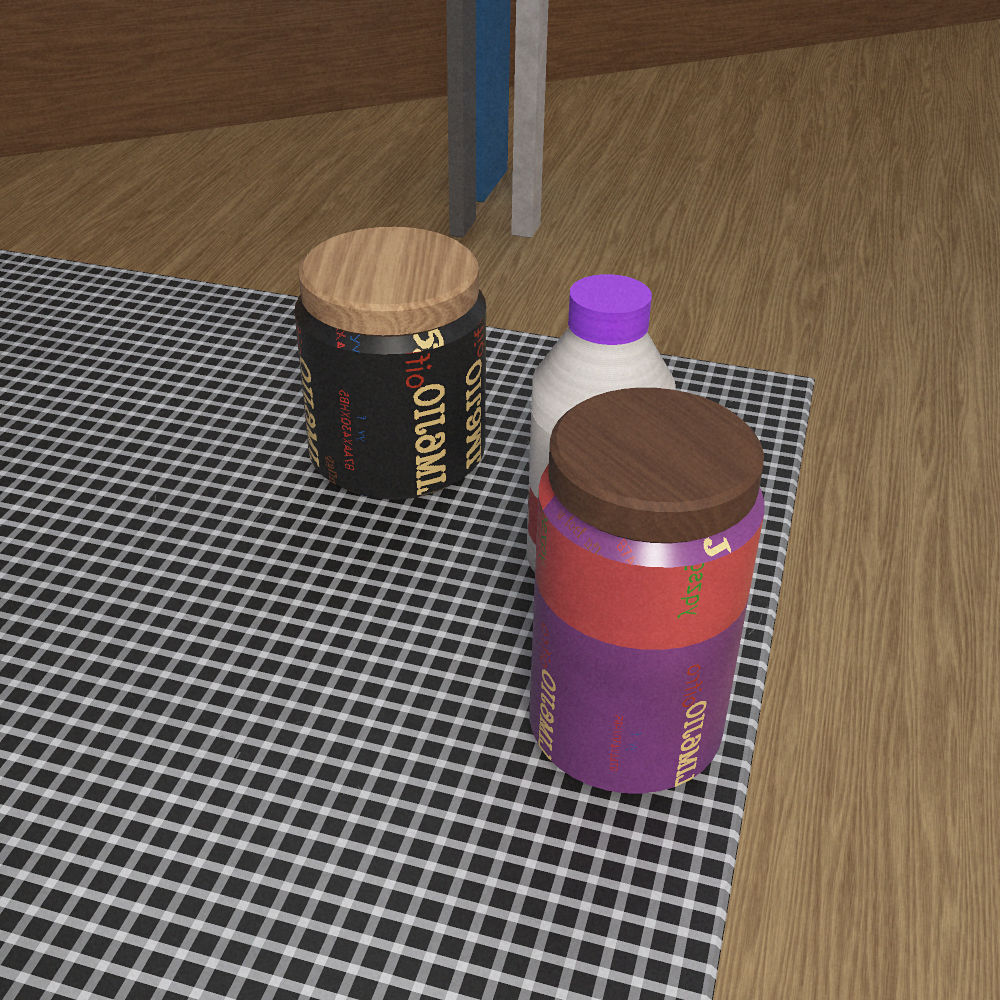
Of point <178, 179> and the jar at <392, 361>, which has the smaller depth? jar at <392, 361>
Quick check: how far is the jar at <392, 361> from point <337, 431>? In meters, please. Just the number. 0.05
Estimate depth: point <447, 378>. In meters, please. Just the number. 0.51
What's the distance from my viewpoint to point <337, 431>? In meters, please. Just the number. 0.53
Could you work out the distance between point <866, 168> and point <178, 179>? In meters, please. Just the number. 1.65
